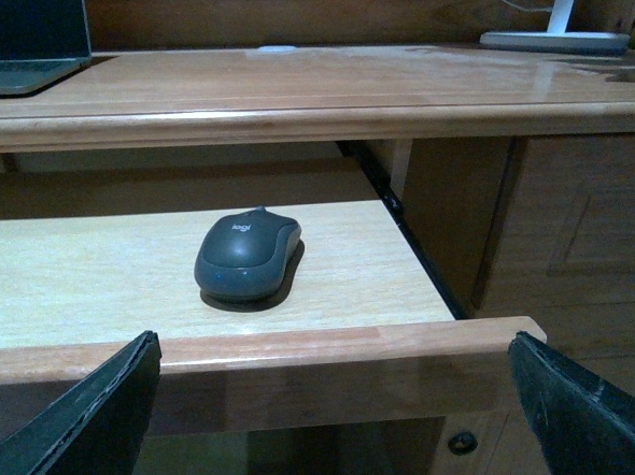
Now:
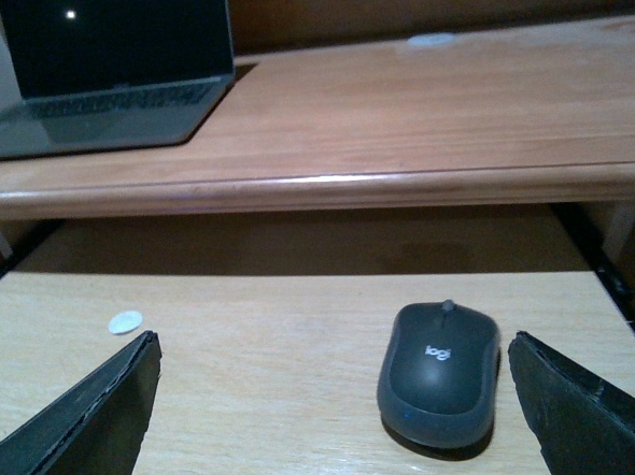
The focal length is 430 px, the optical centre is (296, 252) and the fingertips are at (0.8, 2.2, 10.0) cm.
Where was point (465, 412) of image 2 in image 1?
[262, 264]
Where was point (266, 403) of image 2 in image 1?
[97, 295]
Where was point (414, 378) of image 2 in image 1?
[221, 246]
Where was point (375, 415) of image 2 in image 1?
[195, 292]
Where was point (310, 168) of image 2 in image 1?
[148, 109]
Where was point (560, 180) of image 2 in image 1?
[343, 117]
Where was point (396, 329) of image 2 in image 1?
[213, 226]
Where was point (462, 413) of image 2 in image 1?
[259, 265]
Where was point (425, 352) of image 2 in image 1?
[231, 228]
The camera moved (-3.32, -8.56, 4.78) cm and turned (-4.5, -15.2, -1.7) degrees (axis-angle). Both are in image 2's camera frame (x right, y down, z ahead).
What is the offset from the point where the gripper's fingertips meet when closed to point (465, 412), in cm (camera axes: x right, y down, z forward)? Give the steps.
Same point in image 1: (262, 264)
Lens distortion: small
Corrected for the turn = (262, 264) rotated by (4.5, 15.2, 1.7) degrees = (377, 231)
Shift in y = 231 - 412 = -181 px
Pixels from centre = 231 - 252 = -21 px
Depth = (focal length * move down - pixels from centre * move ahead) / shift = (430 * (-8.56) - (-21) * 4.78) / (-181) = (-3680.8 - (-100.38)) / (-181) = -3580.42 / (-181) = 19.8 cm
Right of the camera = (x - centre x) * depth / focal length = (465 - 296) * 19.8 / 430 = 7.8 cm
Down from the camera = (y - centre y) * depth / focal length = (412 - 252) * 19.8 / 430 = 7.4 cm
From the fingertips = (right, down, depth) - fingertips = (7.8, 7.4, 19.8) - (0.8, 2.2, 10.0) = (7.0, 5.2, 9.8) cm
Between the fingers? no
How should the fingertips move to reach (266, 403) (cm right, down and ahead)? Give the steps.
Same point in image 1: (97, 295)
Lens distortion: small
Corrected for the turn = (97, 295) rotated by (4.5, 15.2, 1.7) degrees = (223, 255)
Shift in y = 255 - 403 = -148 px
Pixels from centre = 255 - 252 = 3 px
Depth = (focal length * move down - pixels from centre * move ahead) / shift = (430 * (-8.56) - 3 * 4.78) / (-148) = (-3680.8 - 14.34) / (-148) = -3695.14 / (-148) = 25.0 cm
Right of the camera = (x - centre x) * depth / focal length = (266 - 296) * 25.0 / 430 = -1.7 cm
Down from the camera = (y - centre y) * depth / focal length = (403 - 252) * 25.0 / 430 = 8.8 cm
From the fingertips = (right, down, depth) - fingertips = (-1.7, 8.8, 25.0) - (0.8, 2.2, 10.0) = (-2.5, 6.6, 15.0) cm
Between the fingers? no
